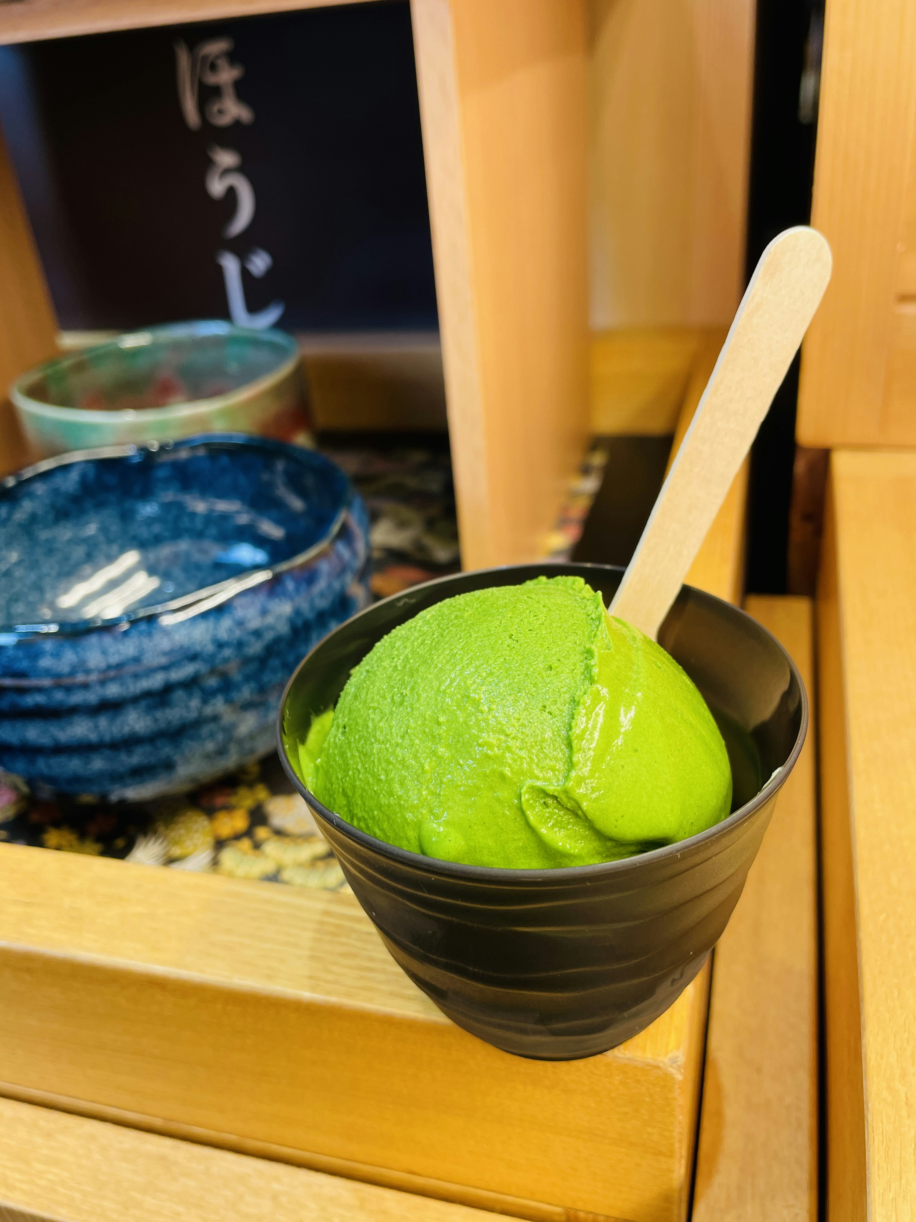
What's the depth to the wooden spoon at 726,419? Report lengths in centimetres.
Approx. 24.9 cm

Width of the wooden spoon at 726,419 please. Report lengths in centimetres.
Approx. 1.1 cm

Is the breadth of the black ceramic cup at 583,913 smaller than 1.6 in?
No

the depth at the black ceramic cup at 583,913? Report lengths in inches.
Approx. 8.3 in

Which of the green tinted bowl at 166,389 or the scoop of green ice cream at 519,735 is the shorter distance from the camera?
The scoop of green ice cream

